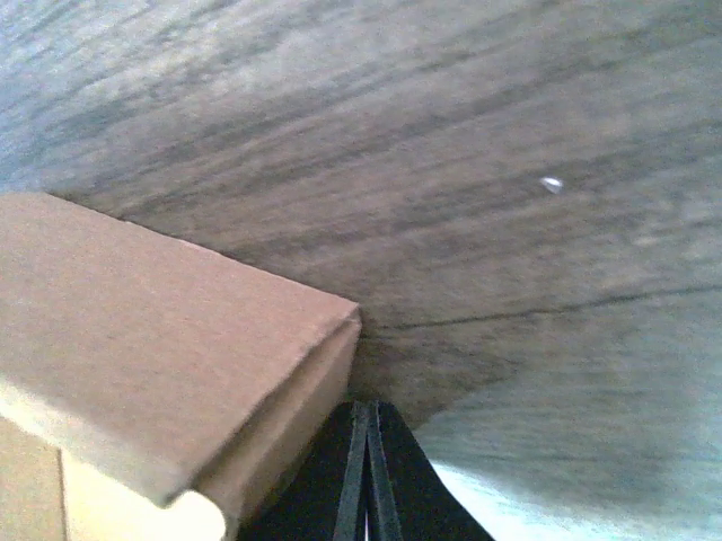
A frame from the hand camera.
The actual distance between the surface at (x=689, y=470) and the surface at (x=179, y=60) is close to 0.12 m.
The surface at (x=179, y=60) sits 0.09 m from the camera.
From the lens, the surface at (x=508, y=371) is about 0.08 m away.
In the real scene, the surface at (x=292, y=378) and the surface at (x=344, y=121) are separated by 0.05 m, point to point.
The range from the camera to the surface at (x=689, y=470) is 0.08 m.
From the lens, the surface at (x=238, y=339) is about 0.07 m away.
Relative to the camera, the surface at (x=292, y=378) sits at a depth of 0.07 m.
